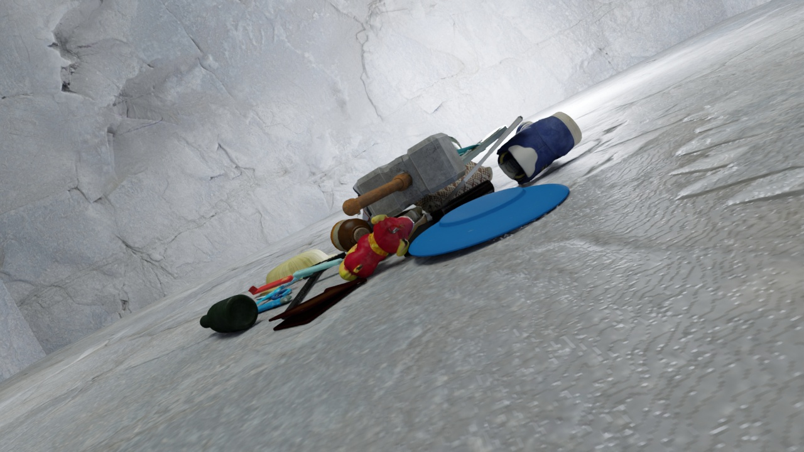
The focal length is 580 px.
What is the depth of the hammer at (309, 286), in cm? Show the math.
Edges: (341, 252), (283, 314)
Actual size parallel to the image plane ≈ 14.3 cm
Size in the image = √((341 - 283)² + (314 - 252)²) = 85 px
Depth = focal length · actual size / size in the image = 580 · 14.3 / 85 = 97.6 cm
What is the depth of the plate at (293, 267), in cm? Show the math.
Edges: (265, 281), (330, 255)
Actual size parallel to the image plane ≈ 15.1 cm
Size in the image = √((330 - 265)² + (281 - 255)²) = 70 px
Depth = focal length · actual size / size in the image = 580 · 15.1 / 70 = 125.1 cm
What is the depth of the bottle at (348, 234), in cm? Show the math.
Edges: (335, 247), (367, 221)
Actual size parallel to the image plane ≈ 8.1 cm
Size in the image = √((367 - 335)² + (247 - 221)²) = 41 px
Depth = focal length · actual size / size in the image = 580 · 8.1 / 41 = 114.6 cm
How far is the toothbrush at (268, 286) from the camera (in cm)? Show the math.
Edges: (248, 291), (293, 278)
Actual size parallel to the image plane ≈ 9.3 cm
Size in the image = √((293 - 248)² + (291 - 278)²) = 47 px
Depth = focal length · actual size / size in the image = 580 · 9.3 / 47 = 114.8 cm
